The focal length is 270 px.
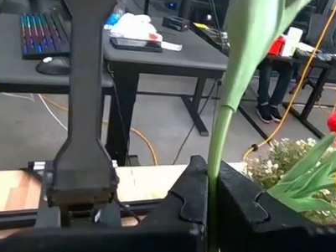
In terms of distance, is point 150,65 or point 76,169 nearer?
point 76,169

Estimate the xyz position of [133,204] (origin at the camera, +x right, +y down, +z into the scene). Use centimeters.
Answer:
(-6.0, 14.0, 49.2)

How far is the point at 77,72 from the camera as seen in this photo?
13.43 inches

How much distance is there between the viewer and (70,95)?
1.134 ft

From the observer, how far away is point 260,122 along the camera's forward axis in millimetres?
2770

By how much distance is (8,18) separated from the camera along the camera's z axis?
1080 millimetres

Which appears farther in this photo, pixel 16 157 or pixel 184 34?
pixel 16 157

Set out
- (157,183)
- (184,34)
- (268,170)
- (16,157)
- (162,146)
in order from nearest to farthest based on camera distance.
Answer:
1. (268,170)
2. (157,183)
3. (184,34)
4. (16,157)
5. (162,146)

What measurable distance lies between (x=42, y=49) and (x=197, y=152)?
1500 millimetres

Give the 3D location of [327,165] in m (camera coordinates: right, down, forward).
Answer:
(0.166, 0.041, 0.270)

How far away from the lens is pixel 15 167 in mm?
1652

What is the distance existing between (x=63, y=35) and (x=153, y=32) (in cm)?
31.2

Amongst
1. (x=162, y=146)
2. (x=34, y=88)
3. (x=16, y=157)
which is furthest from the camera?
(x=162, y=146)

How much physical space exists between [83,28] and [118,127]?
0.59m

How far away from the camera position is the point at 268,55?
208.7 cm

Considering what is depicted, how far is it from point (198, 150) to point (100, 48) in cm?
187.1

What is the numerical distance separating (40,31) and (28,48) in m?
0.16

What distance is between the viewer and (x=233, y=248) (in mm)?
71

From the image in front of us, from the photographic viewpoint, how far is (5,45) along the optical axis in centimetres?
86.2

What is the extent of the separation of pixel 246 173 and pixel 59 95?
230.6cm

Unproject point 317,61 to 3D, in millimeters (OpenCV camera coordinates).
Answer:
(1333, -576, 2320)

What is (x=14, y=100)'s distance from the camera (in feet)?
7.43

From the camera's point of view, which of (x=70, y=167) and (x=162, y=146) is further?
(x=162, y=146)
